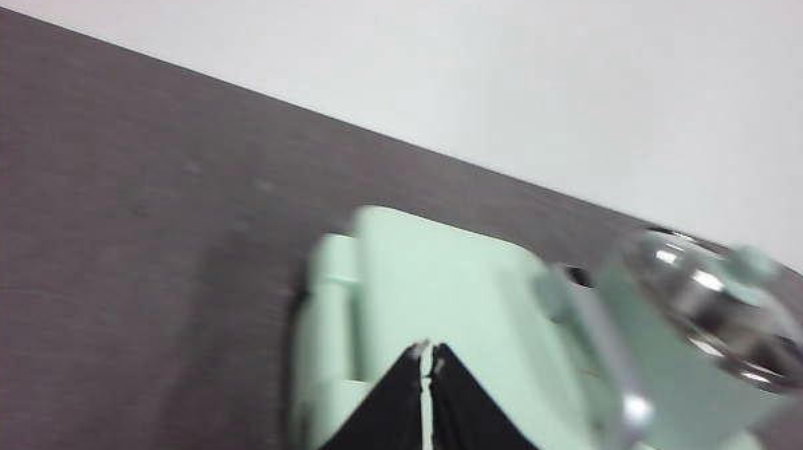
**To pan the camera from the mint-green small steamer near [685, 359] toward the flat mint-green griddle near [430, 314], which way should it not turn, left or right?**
right

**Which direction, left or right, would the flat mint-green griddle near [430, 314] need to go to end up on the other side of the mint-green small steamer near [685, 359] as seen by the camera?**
right

